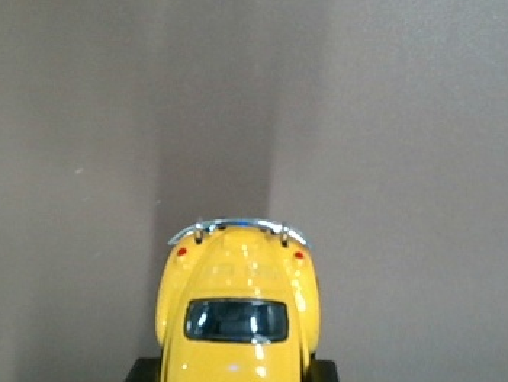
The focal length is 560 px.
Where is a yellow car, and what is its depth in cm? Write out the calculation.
Location: (237, 308)
Endpoints: (162, 375), (304, 378)
Span in the image = √((304 − 162)² + (378 − 375)²) = 142 px
Physical span ≈ 3.7 cm
Depth = focal length × physical span ÷ span in the image = 560 × 3.7 ÷ 142 = 14.6 cm
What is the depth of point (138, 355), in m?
0.25
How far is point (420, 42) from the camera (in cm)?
23.5
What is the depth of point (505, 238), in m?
0.24
